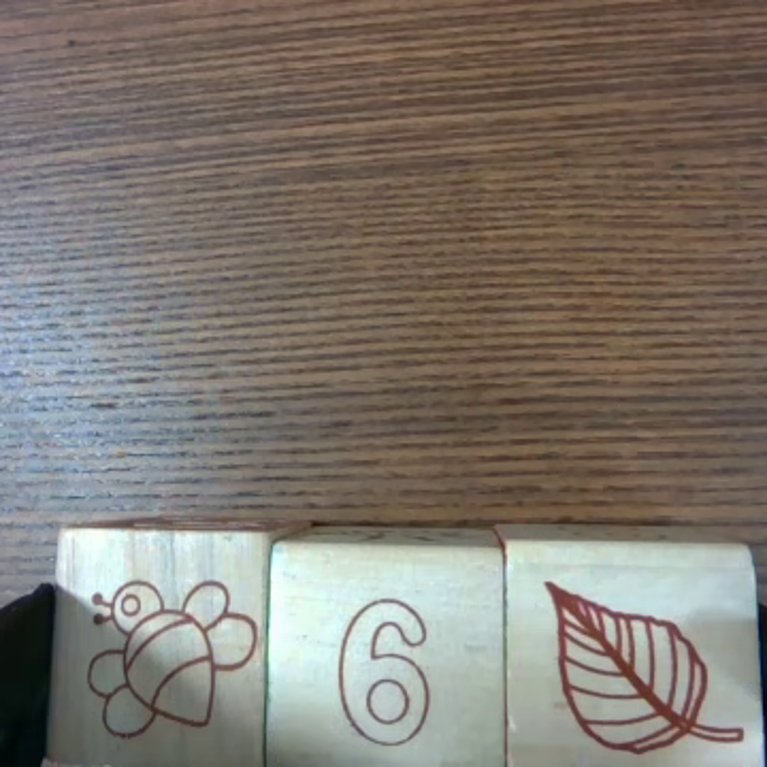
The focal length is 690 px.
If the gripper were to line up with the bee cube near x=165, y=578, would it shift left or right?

Left.

